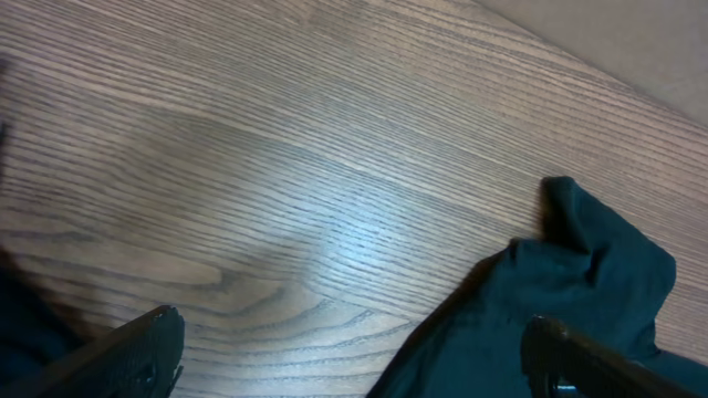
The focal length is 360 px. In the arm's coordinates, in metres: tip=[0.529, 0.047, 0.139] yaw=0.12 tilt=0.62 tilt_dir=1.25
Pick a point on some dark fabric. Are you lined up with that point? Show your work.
Dark fabric: pixel (589, 276)
Going straight down, the gripper lands at: (288, 272)
Gap right in the picture: about 0.237 m
Gap up in the picture: about -0.006 m
Picture right, in the arm's axes = (cos(yaw), sin(yaw)) = (cos(0.12), sin(0.12)) = (0.993, 0.120)
Picture up, in the arm's axes = (-sin(yaw), cos(yaw)) = (-0.120, 0.993)
Move = gap right * picture right + gap up * picture up = 0.237 * (0.993, 0.120) + (-0.006) * (-0.120, 0.993) = (0.236, 0.022) m
Target = tip + move = (0.529, 0.047) + (0.236, 0.022) = (0.765, 0.069) m
Distance to move = sqrt(0.236^2 + 0.022^2) = 0.237 m
Lined up (within 0.02 m)? 0.237 >= 0.02, so no
